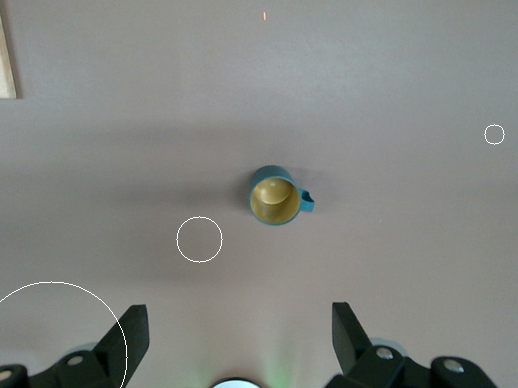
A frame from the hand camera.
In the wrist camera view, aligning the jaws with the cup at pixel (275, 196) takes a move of 4.1 centimetres to the right and 0.9 centimetres up.
